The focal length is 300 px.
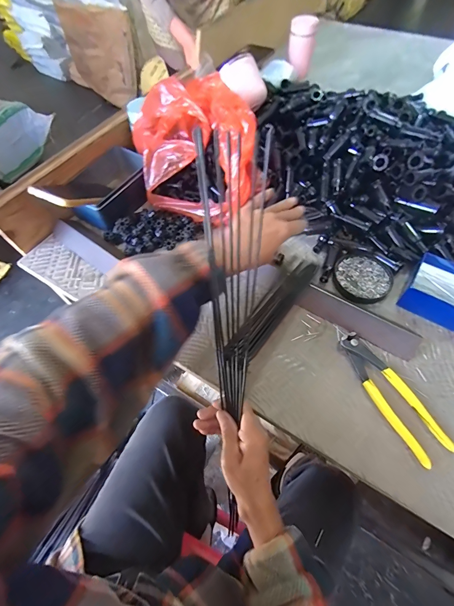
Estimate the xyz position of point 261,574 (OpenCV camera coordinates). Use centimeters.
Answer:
(3.4, 26.9, 30.0)

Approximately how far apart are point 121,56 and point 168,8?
1.243 m

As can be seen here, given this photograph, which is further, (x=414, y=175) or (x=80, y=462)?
(x=414, y=175)

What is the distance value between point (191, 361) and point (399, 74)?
988mm

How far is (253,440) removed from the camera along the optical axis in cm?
33.9

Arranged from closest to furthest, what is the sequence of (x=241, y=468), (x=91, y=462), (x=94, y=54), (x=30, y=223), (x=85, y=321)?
(x=85, y=321) < (x=91, y=462) < (x=241, y=468) < (x=30, y=223) < (x=94, y=54)

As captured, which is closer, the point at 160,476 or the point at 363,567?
the point at 160,476

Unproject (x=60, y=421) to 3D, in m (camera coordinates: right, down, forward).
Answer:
(-0.149, 0.106, 0.271)

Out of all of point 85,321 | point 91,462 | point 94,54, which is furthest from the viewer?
point 94,54

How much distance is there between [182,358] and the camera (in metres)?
0.408

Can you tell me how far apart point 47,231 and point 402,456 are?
635mm

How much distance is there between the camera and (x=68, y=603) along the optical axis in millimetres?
228

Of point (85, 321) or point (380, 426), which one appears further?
point (380, 426)

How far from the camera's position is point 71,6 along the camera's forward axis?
1942 mm

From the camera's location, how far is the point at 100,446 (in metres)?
0.300

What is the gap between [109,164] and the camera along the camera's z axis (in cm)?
59.9

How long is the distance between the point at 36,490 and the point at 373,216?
0.555m

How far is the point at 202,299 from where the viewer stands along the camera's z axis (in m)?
0.334

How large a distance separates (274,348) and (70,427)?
25.5cm

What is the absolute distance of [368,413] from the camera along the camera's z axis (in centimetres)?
36.5

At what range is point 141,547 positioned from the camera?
47.4 cm

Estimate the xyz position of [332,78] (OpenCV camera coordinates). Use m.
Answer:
(0.288, -0.613, 0.827)

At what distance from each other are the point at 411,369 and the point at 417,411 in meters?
0.057
